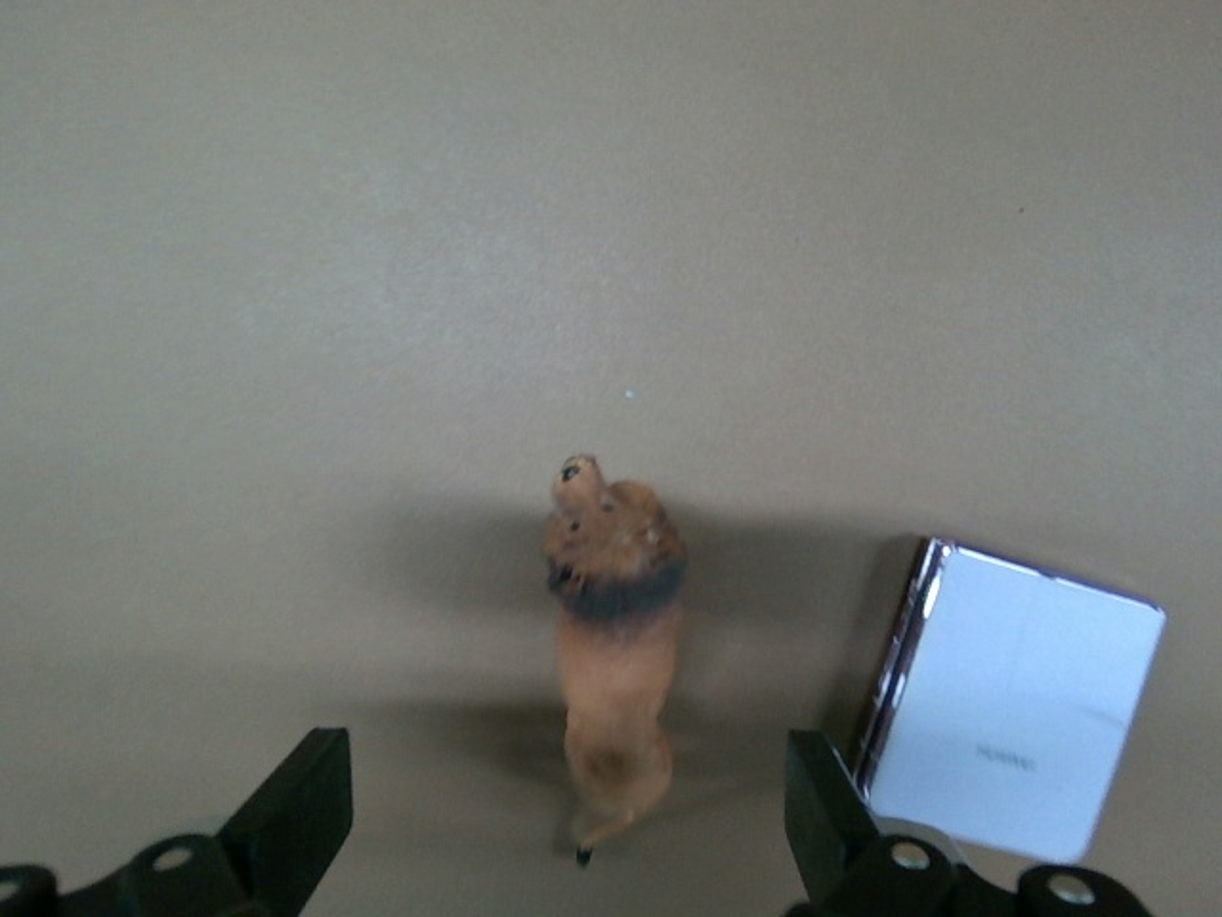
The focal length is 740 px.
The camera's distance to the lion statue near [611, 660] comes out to 16.9 cm.
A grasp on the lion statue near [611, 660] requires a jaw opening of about 2.9 cm.
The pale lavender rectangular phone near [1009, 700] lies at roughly 22.9 cm from the camera.
